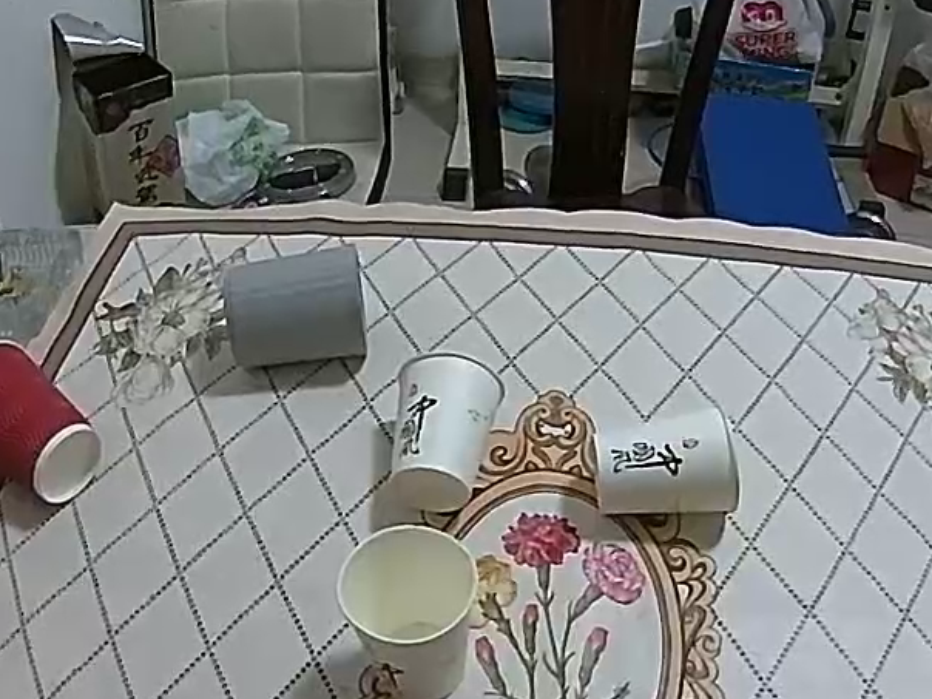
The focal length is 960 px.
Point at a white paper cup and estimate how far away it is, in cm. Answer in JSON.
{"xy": [406, 590], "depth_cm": 51.0}
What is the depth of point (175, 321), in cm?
75.1
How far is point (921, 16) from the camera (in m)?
2.048
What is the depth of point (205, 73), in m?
1.428
